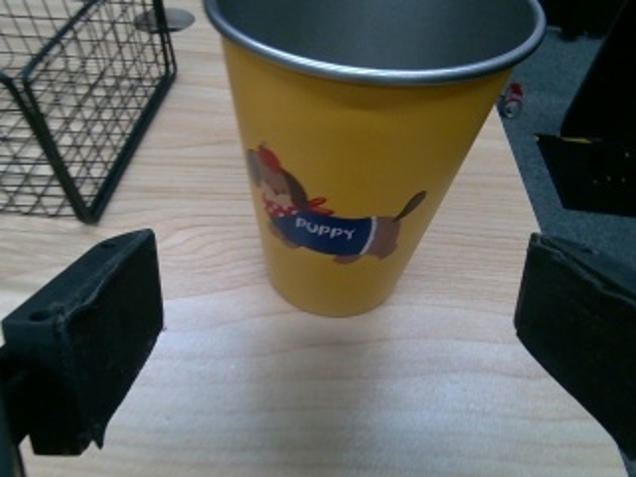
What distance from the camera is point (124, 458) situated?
0.452 ft

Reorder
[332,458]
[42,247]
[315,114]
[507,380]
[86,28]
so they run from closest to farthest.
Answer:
[315,114], [332,458], [507,380], [42,247], [86,28]

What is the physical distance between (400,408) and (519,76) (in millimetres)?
1709

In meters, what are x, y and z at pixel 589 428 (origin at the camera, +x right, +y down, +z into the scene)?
(0.095, 0.067, 0.154)

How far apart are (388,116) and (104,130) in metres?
0.210

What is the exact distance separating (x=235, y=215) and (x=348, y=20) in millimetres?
101

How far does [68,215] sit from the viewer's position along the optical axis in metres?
0.203

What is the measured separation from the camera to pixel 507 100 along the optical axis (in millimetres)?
1407

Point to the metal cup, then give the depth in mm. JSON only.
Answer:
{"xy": [372, 150], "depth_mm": 101}

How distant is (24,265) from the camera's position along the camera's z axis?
7.21 inches

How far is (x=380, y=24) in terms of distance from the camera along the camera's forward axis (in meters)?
0.151

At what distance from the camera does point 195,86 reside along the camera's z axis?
282 millimetres

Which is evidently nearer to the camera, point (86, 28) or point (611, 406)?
point (611, 406)

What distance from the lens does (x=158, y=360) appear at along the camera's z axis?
0.524 feet

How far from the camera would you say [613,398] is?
0.230 ft

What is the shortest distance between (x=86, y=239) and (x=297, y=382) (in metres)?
0.118

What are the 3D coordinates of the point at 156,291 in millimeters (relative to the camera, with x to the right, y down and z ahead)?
(-33, 11, 87)

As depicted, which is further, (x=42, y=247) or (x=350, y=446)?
(x=42, y=247)
